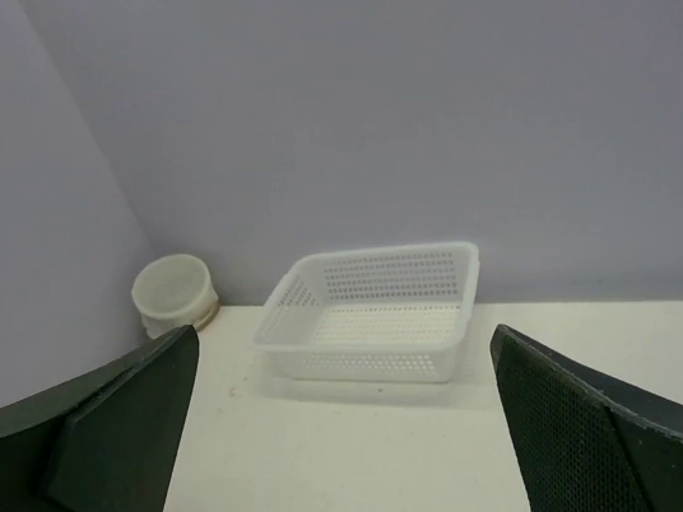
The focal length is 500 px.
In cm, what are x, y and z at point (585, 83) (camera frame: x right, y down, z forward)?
(31.8, -22.5, 64.9)

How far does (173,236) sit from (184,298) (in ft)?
0.480

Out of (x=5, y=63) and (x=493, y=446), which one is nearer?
(x=493, y=446)

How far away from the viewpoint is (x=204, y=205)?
1.011 m

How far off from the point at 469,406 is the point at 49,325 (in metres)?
0.761

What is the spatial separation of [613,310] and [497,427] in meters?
0.275

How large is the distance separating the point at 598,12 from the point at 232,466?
768 millimetres

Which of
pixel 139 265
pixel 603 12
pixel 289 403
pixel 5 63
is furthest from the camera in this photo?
pixel 139 265

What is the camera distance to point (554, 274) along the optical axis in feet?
2.686

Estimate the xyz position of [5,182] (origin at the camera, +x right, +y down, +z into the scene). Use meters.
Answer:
(-0.582, -0.127, 0.865)

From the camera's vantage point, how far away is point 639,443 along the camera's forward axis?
73 mm

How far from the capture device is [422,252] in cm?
87.4

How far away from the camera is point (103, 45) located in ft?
2.892

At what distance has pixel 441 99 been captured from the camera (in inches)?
28.64

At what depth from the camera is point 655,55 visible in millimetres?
605

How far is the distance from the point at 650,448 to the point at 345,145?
784 mm

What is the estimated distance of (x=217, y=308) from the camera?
110.2cm

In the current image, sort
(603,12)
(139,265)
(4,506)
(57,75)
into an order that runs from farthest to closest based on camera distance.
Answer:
(139,265)
(57,75)
(603,12)
(4,506)

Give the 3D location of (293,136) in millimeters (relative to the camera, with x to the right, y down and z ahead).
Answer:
(-81, -201, 850)

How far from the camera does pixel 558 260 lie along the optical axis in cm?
80.4

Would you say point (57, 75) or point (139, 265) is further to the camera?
point (139, 265)

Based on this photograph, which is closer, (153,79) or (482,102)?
(482,102)

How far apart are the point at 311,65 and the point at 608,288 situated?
1.926 ft
